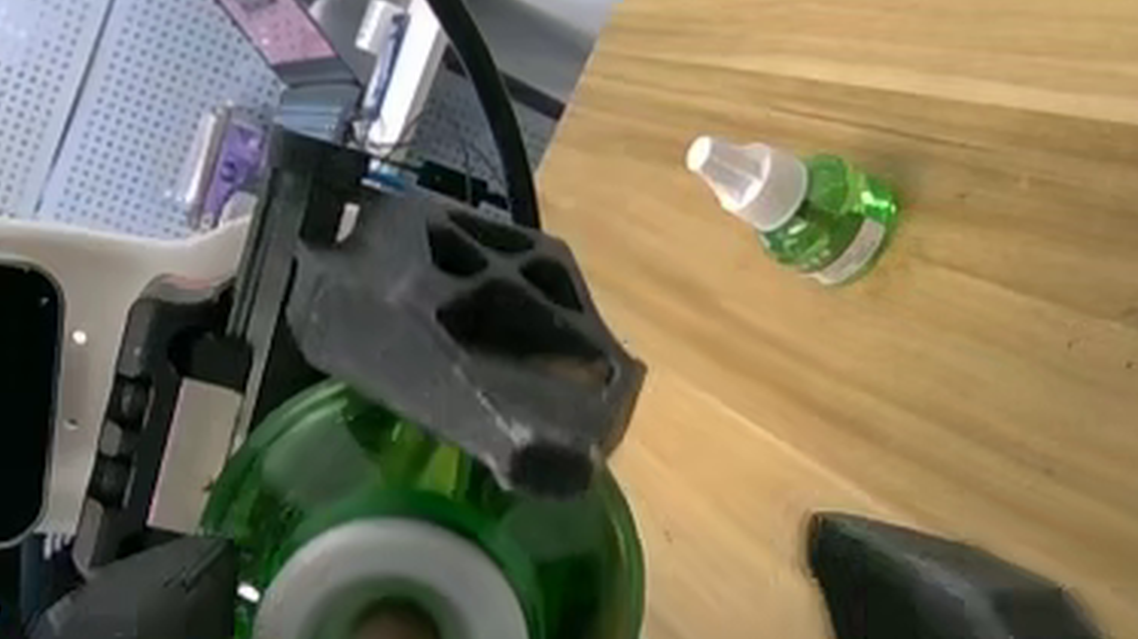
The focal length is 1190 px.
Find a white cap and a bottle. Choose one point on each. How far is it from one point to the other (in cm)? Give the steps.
White cap: pixel (756, 181), depth ≈ 44.1 cm
Bottle: pixel (826, 214), depth ≈ 45.2 cm
Offset in the image plane ≈ 3.1 cm
Depth offset = 45.2 - 44.1 = 1.1 cm
Distance = √(offset in the image plane² + depth offset²) = √(3.1² + 1.1²) = 3.3 cm
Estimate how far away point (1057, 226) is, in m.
0.40
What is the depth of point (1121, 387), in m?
0.37
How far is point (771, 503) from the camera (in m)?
0.49
